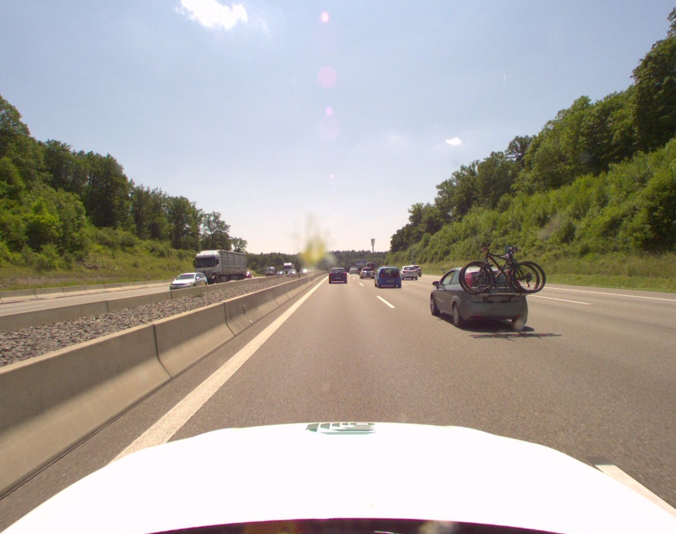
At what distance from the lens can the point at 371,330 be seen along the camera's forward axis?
979 centimetres

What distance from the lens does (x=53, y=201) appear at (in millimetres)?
56030

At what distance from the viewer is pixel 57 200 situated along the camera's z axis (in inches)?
2305

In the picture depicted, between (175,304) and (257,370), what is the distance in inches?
219

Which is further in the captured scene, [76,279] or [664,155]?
[76,279]

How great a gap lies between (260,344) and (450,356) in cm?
361

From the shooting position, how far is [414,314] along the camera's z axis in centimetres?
1306

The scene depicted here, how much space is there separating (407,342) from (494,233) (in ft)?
193

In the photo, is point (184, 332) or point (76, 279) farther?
point (76, 279)

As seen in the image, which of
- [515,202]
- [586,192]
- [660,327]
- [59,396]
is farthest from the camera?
[515,202]

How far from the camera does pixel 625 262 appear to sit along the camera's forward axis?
96.9 ft

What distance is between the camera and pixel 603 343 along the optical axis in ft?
25.7

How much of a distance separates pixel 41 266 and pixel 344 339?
48.0 m

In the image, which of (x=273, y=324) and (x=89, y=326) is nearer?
(x=89, y=326)

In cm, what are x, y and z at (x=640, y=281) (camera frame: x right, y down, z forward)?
(1876, 86, 2632)

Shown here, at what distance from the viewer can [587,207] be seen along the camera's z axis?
42.9 metres

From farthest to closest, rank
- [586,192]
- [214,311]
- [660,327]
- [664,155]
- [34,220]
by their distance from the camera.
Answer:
[34,220]
[586,192]
[664,155]
[660,327]
[214,311]

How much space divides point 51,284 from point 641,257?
51.3 metres

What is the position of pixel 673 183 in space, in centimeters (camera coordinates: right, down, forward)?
(2221, -544, 2807)

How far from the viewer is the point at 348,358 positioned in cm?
693

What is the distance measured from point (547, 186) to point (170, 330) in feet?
238

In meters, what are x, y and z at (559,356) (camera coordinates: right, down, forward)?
(3.57, 1.42, 6.84)

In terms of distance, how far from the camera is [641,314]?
39.9 feet
